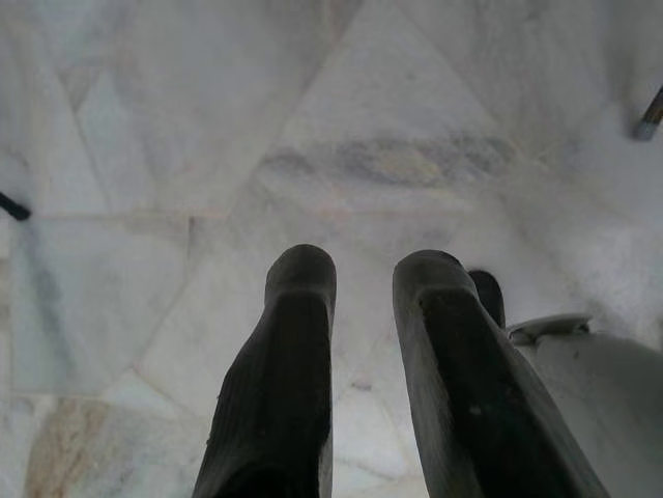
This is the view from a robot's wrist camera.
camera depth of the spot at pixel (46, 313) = 26.8 inches
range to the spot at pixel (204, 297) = 25.2 inches
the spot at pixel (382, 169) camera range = 23.6 inches
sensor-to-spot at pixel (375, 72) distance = 23.6 inches
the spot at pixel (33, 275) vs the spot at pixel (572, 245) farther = the spot at pixel (33, 275)
